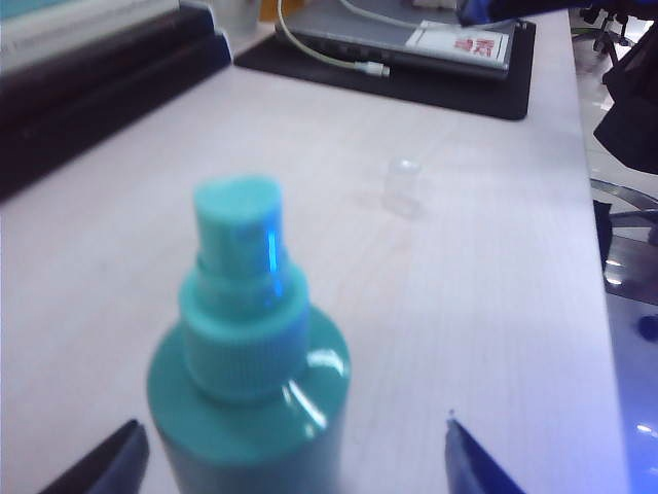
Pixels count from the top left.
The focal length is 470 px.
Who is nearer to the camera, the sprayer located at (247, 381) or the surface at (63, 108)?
Pretty sure it's the sprayer located at (247, 381).

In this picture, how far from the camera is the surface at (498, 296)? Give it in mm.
That's 221 mm.

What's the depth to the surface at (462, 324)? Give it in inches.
Looks like 8 in.

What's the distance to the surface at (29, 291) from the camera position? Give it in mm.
About 208 mm from the camera.

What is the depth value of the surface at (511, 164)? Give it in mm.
Looks like 315 mm.

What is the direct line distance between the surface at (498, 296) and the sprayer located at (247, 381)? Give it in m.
Close to 0.16 m.

